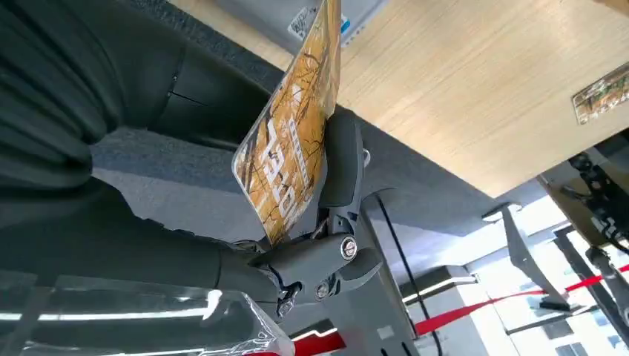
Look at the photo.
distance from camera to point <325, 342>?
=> Estimated at 90.9 centimetres.
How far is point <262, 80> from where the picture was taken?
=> 115.7 centimetres from the camera.
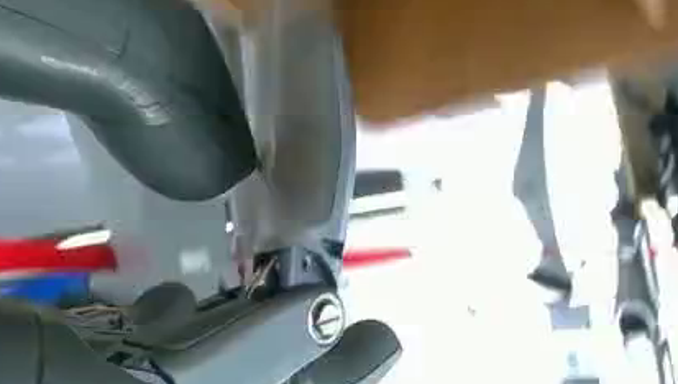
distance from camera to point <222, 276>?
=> Estimated at 119.5 centimetres.
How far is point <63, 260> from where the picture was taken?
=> 104.9 centimetres from the camera.
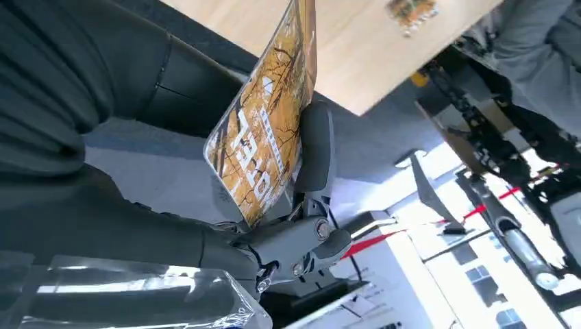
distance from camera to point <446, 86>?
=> Estimated at 175.5 centimetres.
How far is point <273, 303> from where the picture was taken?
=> 89.0 centimetres from the camera.
